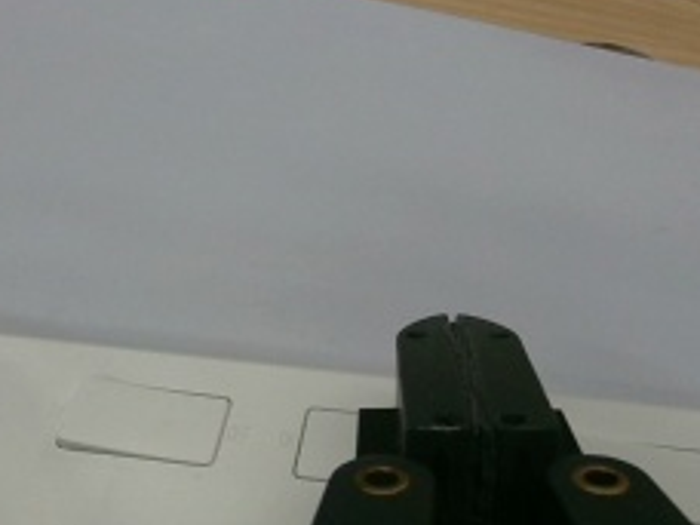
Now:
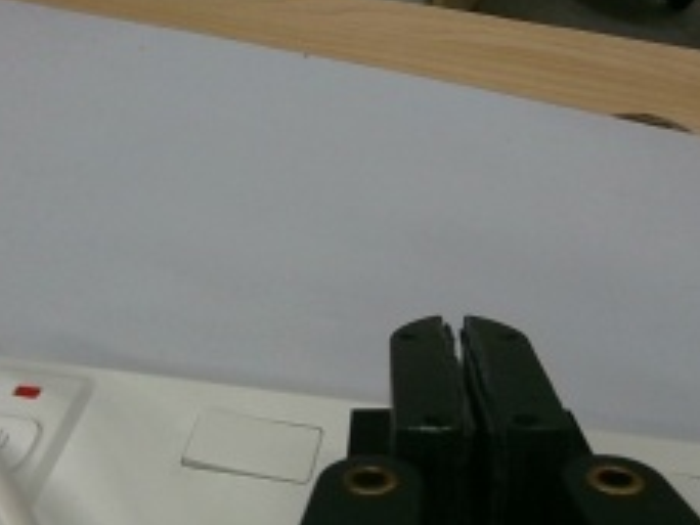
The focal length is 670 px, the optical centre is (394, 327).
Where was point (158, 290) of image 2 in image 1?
[49, 237]
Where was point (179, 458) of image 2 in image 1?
[53, 439]
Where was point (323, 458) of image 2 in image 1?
[236, 438]
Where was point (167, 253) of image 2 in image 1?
[61, 194]
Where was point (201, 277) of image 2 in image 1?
[101, 222]
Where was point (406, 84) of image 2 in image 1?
[344, 4]
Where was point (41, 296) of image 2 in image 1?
out of view
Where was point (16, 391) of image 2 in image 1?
out of view
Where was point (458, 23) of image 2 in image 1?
out of view
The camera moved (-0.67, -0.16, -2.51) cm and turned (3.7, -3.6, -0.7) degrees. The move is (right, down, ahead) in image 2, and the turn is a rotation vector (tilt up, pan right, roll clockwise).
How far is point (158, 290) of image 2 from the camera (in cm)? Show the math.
Same point in image 1: (49, 237)
Lens distortion: small
Corrected for the turn = (49, 237) rotated by (-3.7, 3.6, 0.7) degrees = (104, 279)
Disparity in x = 104 - 158 = -54 px
Pixels from centre = 104 - 394 = -290 px
Depth = (focal length * move right - pixels from centre * move ahead) / disparity = (670 * (-0.67) - (-290) * (-2.51)) / (-54) = (-448.9 - 727.9) / (-54) = -1176.8 / (-54) = 21.8 cm
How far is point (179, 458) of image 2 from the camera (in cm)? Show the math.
Same point in image 1: (53, 439)
Lens distortion: small
Corrected for the turn = (53, 439) rotated by (-3.7, 3.6, 0.7) degrees = (99, 476)
Disparity in x = 99 - 179 = -80 px
Pixels from centre = 99 - 394 = -295 px
Depth = (focal length * move right - pixels from centre * move ahead) / disparity = (670 * (-0.67) - (-295) * (-2.51)) / (-80) = (-448.9 - 740.45) / (-80) = -1189.35 / (-80) = 14.9 cm
